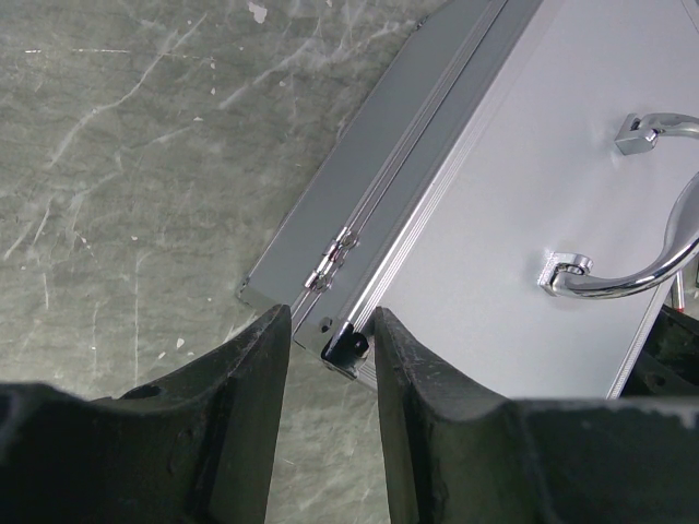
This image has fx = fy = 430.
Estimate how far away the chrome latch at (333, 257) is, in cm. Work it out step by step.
Physical size: about 2.9 cm
Endpoints: (312, 291), (351, 230)
Size in pixels = sqrt((351 - 312)^2 + (291 - 230)^2) = 72 px
Depth = focal length * physical size / size in pixels = 430 * 2.9 / 72 = 17.3 cm
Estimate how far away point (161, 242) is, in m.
0.266
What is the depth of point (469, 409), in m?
0.063
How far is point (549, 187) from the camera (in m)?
0.185
